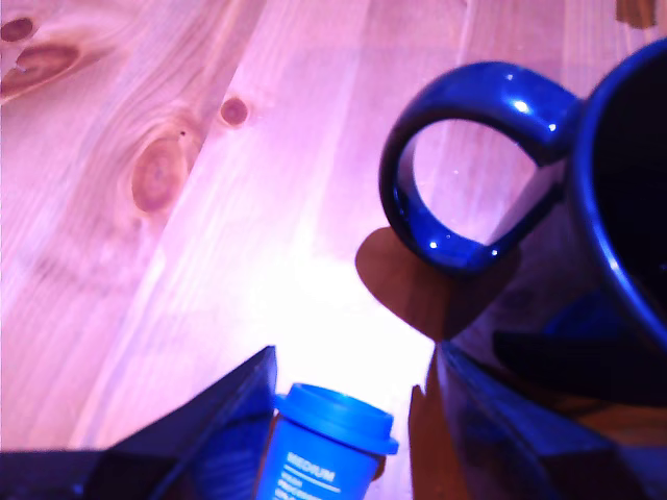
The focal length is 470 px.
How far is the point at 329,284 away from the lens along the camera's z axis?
6.66 inches

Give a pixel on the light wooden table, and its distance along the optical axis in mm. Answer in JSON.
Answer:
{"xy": [156, 260], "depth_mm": 170}

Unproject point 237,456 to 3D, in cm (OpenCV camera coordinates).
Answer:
(-2.0, 4.3, 10.0)

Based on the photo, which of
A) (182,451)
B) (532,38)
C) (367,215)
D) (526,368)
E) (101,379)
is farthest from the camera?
(532,38)

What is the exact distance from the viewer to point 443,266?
0.158 m

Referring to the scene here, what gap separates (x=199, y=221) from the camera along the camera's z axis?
0.582 ft

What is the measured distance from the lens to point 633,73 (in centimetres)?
8.7

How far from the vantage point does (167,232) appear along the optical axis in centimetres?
17.5

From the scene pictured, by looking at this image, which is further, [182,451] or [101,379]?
[101,379]

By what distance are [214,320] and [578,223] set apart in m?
0.121

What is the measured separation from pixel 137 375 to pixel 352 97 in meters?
0.138

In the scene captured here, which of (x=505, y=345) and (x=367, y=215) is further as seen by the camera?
(x=367, y=215)

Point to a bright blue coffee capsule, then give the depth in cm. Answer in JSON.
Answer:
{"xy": [328, 453], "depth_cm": 11.7}

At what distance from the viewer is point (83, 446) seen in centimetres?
14.5

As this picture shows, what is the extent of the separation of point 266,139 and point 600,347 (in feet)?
0.484

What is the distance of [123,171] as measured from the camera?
18.5cm

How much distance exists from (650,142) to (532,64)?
0.118m

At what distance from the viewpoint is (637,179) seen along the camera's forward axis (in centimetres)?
12.7

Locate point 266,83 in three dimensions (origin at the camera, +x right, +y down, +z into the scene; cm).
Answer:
(-2.9, -7.2, 20.6)
